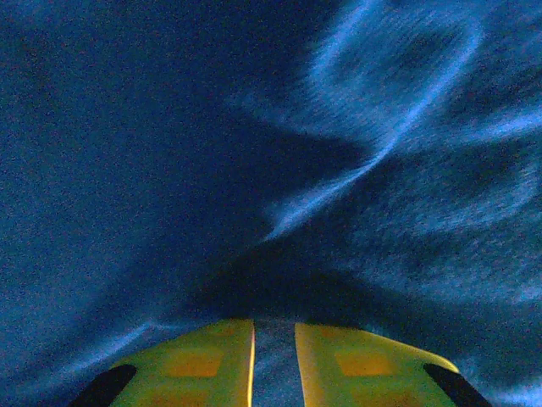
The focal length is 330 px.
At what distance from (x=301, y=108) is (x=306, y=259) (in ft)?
0.11

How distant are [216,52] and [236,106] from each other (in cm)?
1.1

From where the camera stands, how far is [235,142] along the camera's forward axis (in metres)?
0.07

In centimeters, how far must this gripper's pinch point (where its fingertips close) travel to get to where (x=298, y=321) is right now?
1.4

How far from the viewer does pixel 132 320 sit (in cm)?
9.0

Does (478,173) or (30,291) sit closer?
(478,173)

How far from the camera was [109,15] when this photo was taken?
6.4 cm

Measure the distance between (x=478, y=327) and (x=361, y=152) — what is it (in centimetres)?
5.1

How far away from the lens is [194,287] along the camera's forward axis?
0.08 metres

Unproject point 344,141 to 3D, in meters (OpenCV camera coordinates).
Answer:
(0.014, -0.013, 0.065)

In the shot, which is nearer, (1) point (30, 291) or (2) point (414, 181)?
(2) point (414, 181)

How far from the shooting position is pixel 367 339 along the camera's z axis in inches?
2.89

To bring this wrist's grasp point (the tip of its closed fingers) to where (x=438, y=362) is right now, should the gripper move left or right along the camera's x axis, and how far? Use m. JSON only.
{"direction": "right", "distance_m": 0.031}

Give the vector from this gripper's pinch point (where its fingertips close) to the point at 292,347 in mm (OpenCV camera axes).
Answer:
(4, 2, -8)

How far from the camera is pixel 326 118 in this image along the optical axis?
6.4 cm

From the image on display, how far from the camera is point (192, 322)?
8.7cm

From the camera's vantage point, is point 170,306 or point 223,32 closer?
point 223,32

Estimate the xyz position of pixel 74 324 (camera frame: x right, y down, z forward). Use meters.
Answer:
(-0.057, 0.034, 0.094)

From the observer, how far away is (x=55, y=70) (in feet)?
0.22

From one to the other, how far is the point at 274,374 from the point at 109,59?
85 millimetres

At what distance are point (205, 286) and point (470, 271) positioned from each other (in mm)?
61

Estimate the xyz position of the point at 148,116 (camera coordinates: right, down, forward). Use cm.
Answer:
(-2.6, -1.9, 6.8)

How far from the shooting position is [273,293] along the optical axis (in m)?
0.08
